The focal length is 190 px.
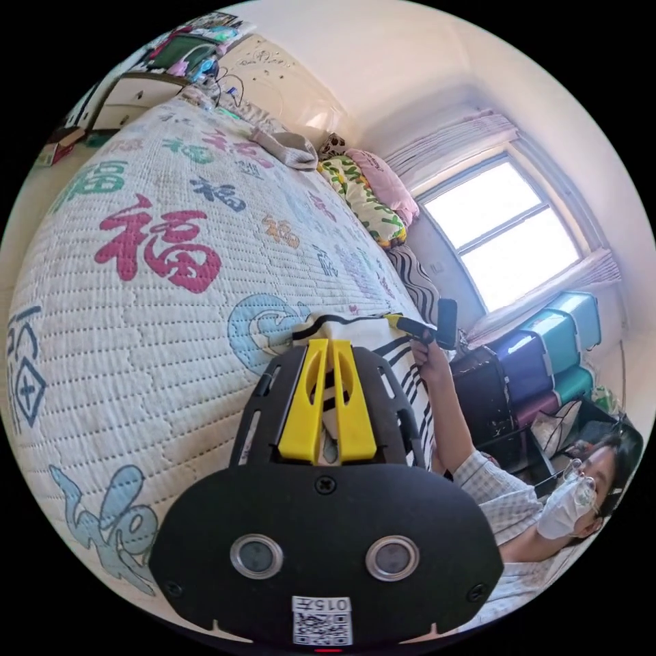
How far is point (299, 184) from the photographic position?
479 mm

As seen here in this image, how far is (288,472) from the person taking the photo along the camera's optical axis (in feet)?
0.159

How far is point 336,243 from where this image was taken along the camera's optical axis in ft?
1.453

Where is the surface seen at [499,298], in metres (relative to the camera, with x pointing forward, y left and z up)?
(1.382, -1.599, 0.346)

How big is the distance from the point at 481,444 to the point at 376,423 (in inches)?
55.51

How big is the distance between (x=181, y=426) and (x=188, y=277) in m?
0.108

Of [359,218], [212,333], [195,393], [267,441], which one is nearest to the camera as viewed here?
[267,441]

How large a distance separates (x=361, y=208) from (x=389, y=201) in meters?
0.280

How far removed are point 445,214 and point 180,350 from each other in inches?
93.36

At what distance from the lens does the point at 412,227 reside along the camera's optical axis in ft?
5.178

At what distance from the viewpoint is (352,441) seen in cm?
6.3

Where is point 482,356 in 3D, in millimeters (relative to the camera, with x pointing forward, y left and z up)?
(1021, -990, -141)

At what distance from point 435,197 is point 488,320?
1429 millimetres

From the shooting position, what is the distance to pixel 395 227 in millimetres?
1223

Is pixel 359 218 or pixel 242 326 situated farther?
pixel 359 218

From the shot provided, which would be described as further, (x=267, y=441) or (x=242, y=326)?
(x=242, y=326)

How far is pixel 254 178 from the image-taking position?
0.889 feet

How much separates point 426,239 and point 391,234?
0.597 metres

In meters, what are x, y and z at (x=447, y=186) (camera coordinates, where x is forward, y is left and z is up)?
(1.485, -1.276, 1.625)

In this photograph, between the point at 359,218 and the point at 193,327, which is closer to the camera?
the point at 193,327

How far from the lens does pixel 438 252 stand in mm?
1531

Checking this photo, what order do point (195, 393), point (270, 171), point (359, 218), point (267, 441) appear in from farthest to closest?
point (359, 218) → point (270, 171) → point (195, 393) → point (267, 441)

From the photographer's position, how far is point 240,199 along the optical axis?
21.2cm
